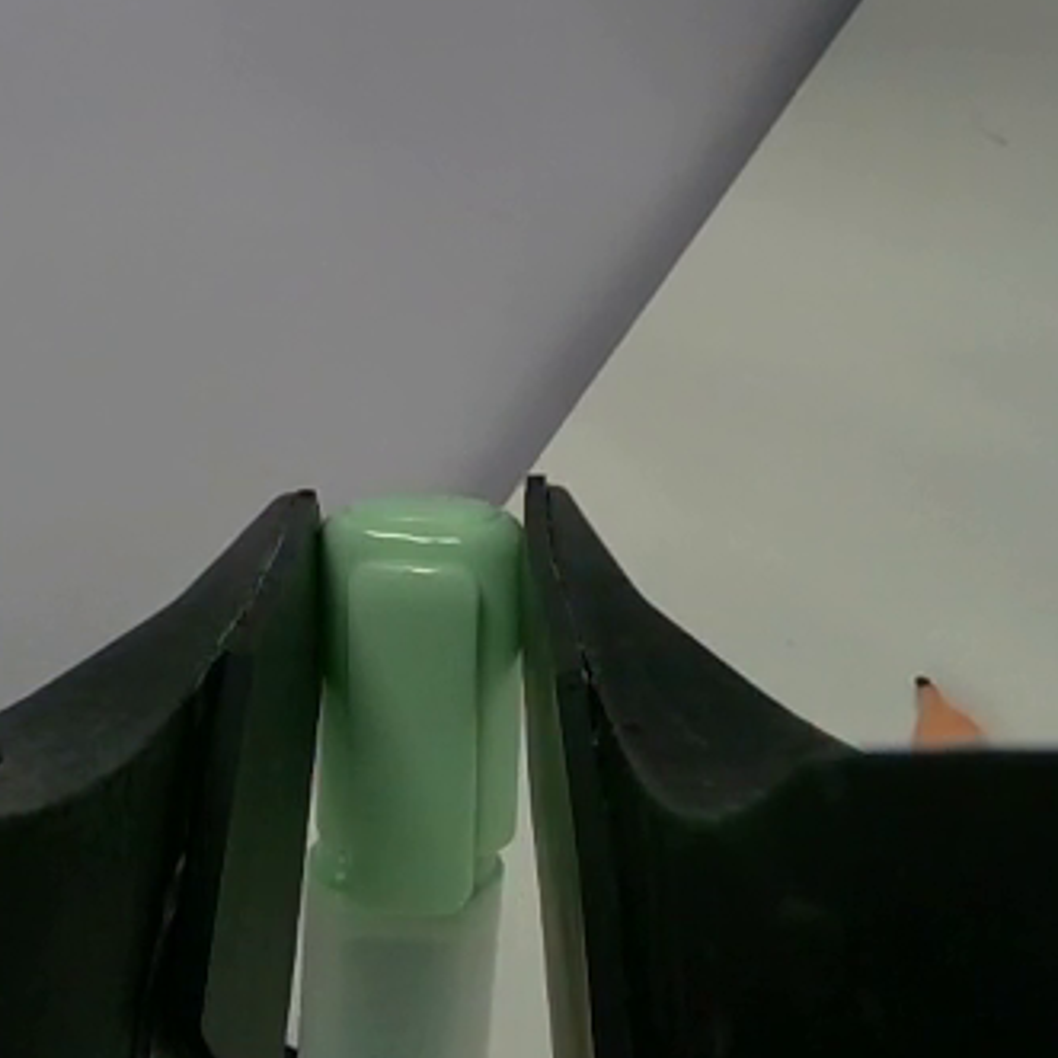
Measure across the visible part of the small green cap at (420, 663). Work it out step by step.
Real size ≈ 4.8 cm
Edge pixels: (416, 912), (424, 500)
Size in pixels = √((424 − 416)² + (912 − 500)²) = 412 px
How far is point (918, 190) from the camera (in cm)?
55.4
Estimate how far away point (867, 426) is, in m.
0.499
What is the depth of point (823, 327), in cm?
54.3
